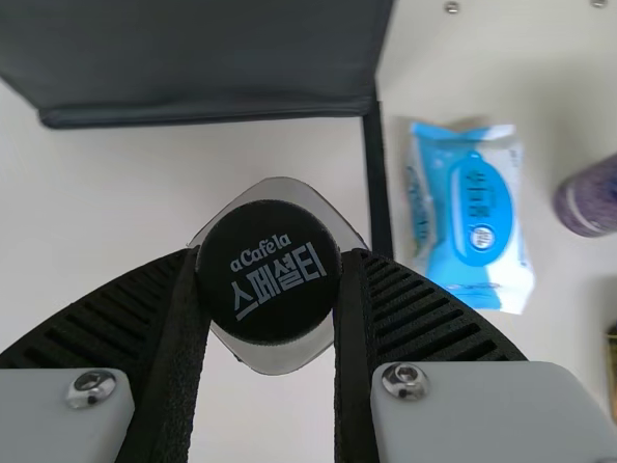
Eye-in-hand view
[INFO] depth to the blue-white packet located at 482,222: 29.1 cm
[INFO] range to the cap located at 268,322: 10.4 cm
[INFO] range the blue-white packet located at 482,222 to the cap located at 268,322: 23.2 cm
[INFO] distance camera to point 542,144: 36.7 cm
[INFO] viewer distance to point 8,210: 34.6 cm
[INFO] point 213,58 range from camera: 28.8 cm
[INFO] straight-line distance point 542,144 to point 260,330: 36.0 cm
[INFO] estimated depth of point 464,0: 39.7 cm
